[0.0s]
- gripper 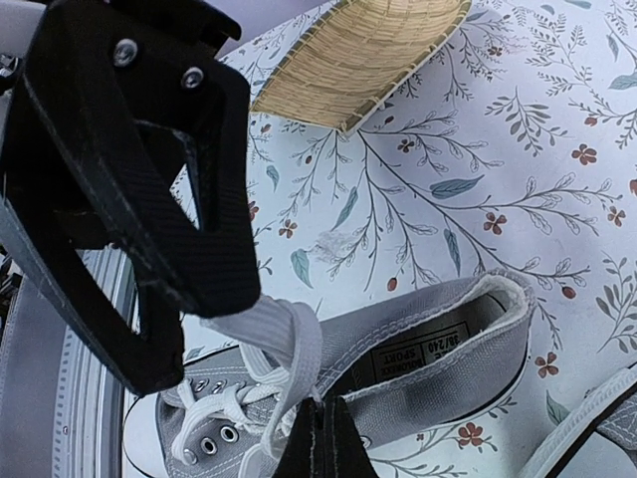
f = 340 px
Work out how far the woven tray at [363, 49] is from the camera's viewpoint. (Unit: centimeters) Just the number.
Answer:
29.7
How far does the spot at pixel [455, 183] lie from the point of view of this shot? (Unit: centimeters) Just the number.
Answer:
19.9
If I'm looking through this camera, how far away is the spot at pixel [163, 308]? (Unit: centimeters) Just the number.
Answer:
8.6
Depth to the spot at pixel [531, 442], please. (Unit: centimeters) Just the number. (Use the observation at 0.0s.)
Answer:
11.6
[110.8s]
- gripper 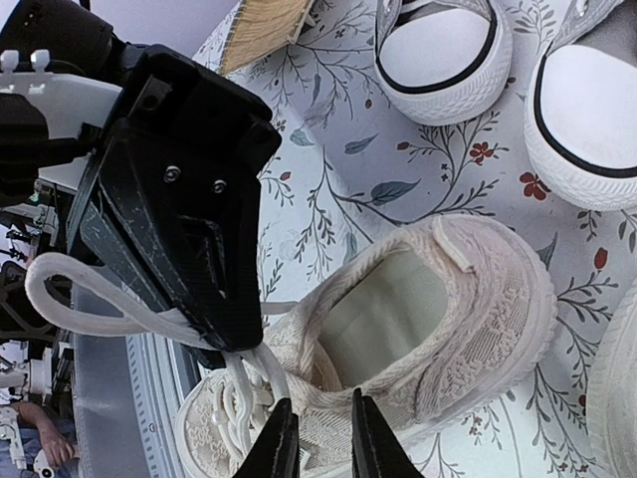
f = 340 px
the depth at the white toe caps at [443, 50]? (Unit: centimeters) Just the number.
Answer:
14.4
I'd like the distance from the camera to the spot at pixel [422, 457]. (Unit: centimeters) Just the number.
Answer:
14.1
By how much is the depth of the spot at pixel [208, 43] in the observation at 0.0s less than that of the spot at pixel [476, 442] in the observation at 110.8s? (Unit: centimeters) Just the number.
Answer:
2.5
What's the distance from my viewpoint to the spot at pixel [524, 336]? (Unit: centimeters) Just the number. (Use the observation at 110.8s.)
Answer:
9.3
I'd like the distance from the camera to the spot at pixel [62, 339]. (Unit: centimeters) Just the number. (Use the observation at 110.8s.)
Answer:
68.6
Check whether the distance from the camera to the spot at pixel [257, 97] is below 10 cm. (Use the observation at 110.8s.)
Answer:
no
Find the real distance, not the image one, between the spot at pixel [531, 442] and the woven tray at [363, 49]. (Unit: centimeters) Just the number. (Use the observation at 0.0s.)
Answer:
33.8
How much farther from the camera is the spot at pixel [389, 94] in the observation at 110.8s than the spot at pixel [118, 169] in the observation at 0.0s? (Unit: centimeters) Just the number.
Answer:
12.7
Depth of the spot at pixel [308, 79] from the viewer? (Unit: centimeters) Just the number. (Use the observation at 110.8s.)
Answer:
27.7
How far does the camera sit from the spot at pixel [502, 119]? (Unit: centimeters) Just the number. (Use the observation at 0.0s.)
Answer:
20.1
